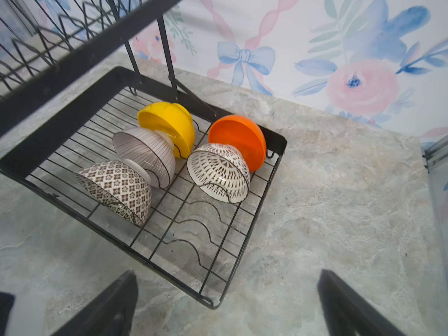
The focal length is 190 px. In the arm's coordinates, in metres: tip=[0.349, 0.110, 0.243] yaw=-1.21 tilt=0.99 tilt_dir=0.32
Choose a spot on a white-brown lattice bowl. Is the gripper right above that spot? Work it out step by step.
White-brown lattice bowl: at (221, 172)
Where the gripper would land: (217, 286)
Offset right in the picture ~ 0.004 m
Offset up in the picture ~ 0.177 m
Picture right, in the arm's axes = (cos(yaw), sin(yaw)) = (cos(-1.21), sin(-1.21)) = (0.353, -0.936)
Picture up, in the arm's axes = (-sin(yaw), cos(yaw)) = (0.936, 0.353)
Move = offset right * picture right + offset up * picture up = 0.004 * (0.353, -0.936) + 0.177 * (0.936, 0.353) = (0.167, 0.059) m
New position = tip + move = (0.349, 0.110) + (0.167, 0.059) = (0.516, 0.169) m
Distance to move = sqrt(0.167**2 + 0.059**2) = 0.177 m
Lined up (within 0.02 m)? 0.177 >= 0.02, so no
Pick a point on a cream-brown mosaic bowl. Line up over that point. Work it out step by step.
Cream-brown mosaic bowl: at (118, 187)
Where the gripper would land: (217, 286)
Offset right in the picture ~ -0.134 m
Offset up in the picture ~ 0.107 m
Picture right, in the arm's axes = (cos(yaw), sin(yaw)) = (cos(-1.21), sin(-1.21)) = (0.353, -0.936)
Picture up, in the arm's axes = (-sin(yaw), cos(yaw)) = (0.936, 0.353)
Move = offset right * picture right + offset up * picture up = -0.134 * (0.353, -0.936) + 0.107 * (0.936, 0.353) = (0.053, 0.163) m
New position = tip + move = (0.349, 0.110) + (0.053, 0.163) = (0.402, 0.273) m
Distance to move = sqrt(0.053**2 + 0.163**2) = 0.171 m
Lined up already (within 0.02 m)? 0.171 >= 0.02, so no
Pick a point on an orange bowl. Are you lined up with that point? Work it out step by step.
Orange bowl: at (242, 136)
Where the gripper would land: (217, 286)
Offset right in the picture ~ 0.038 m
Offset up in the picture ~ 0.216 m
Picture right, in the arm's axes = (cos(yaw), sin(yaw)) = (cos(-1.21), sin(-1.21)) = (0.353, -0.936)
Picture up, in the arm's axes = (-sin(yaw), cos(yaw)) = (0.936, 0.353)
Move = offset right * picture right + offset up * picture up = 0.038 * (0.353, -0.936) + 0.216 * (0.936, 0.353) = (0.216, 0.041) m
New position = tip + move = (0.349, 0.110) + (0.216, 0.041) = (0.565, 0.151) m
Distance to move = sqrt(0.216**2 + 0.041**2) = 0.220 m
Lined up (within 0.02 m)? 0.220 >= 0.02, so no
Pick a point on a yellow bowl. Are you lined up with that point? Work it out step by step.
Yellow bowl: at (170, 124)
Where the gripper would land: (217, 286)
Offset right in the picture ~ -0.081 m
Offset up in the picture ~ 0.213 m
Picture right, in the arm's axes = (cos(yaw), sin(yaw)) = (cos(-1.21), sin(-1.21)) = (0.353, -0.936)
Picture up, in the arm's axes = (-sin(yaw), cos(yaw)) = (0.936, 0.353)
Move = offset right * picture right + offset up * picture up = -0.081 * (0.353, -0.936) + 0.213 * (0.936, 0.353) = (0.171, 0.151) m
New position = tip + move = (0.349, 0.110) + (0.171, 0.151) = (0.520, 0.261) m
Distance to move = sqrt(0.171**2 + 0.151**2) = 0.228 m
Lined up (within 0.02 m)? 0.228 >= 0.02, so no
